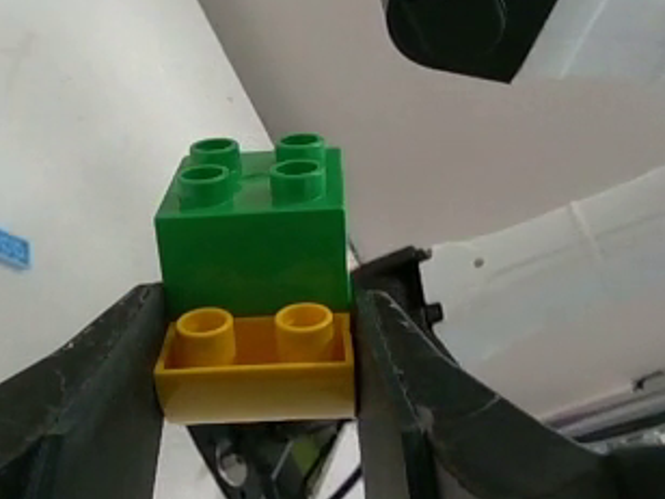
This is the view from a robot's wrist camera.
Q: Range to point x=564, y=50? Answer in a sentence.
A: It's 351 mm away.
Q: Along the viewing direction, how far away is point x=549, y=271? Tell me briefly.
A: Looks like 479 mm.
Q: Camera-to-point x=543, y=405 range? Answer in a sentence.
A: That's 870 mm.
Q: Estimate how far point x=445, y=465 lies from point x=549, y=271 in the physical scene. Tell me briefly.
A: Just about 420 mm.
Q: quick q: point x=471, y=173 under 1000 mm from the cam?
A: Yes
Q: Between point x=445, y=465 and point x=439, y=204, which is at greater depth? Answer in a sentence.
A: Point x=439, y=204 lies farther out.
Q: how far is point x=543, y=405 from point x=439, y=204 in real life
Tell me briefly.
A: Somewhere around 233 mm.
Q: What distance separates point x=78, y=212 from the camera? Answer in a sentence.
A: It's about 487 mm away.
